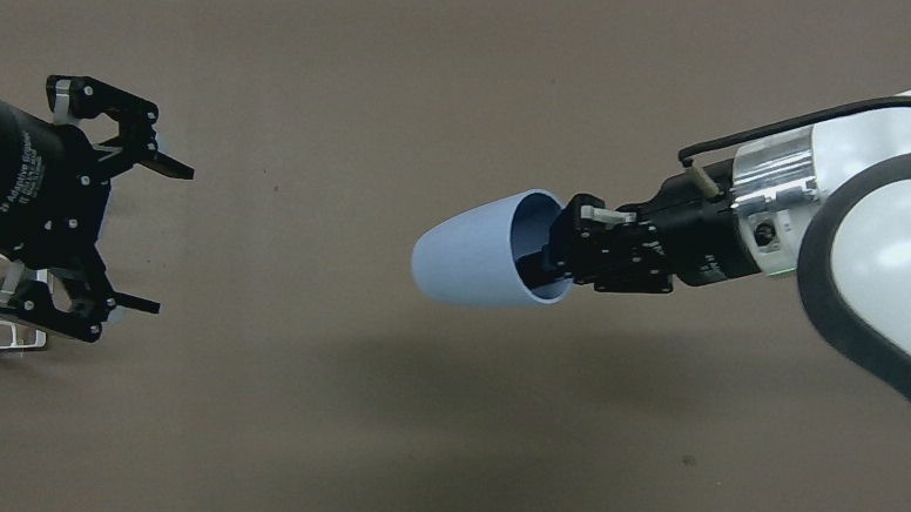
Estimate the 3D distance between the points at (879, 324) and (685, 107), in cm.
58.8
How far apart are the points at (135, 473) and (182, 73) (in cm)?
42.7
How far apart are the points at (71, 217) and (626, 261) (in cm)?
32.9
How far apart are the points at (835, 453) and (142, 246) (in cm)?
76.3
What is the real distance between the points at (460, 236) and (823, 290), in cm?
26.7
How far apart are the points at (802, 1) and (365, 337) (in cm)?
60.2
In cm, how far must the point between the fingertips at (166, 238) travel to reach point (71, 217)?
9.4
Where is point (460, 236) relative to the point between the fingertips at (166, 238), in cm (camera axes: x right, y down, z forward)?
19.7, -0.2, 0.3
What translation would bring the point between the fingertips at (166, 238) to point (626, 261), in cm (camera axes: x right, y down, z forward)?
30.8, 1.5, -0.4
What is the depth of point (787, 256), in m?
0.47
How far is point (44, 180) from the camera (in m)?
0.40
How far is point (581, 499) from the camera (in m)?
0.83
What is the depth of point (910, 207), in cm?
32.6
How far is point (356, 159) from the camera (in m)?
0.87
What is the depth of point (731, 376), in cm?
84.3
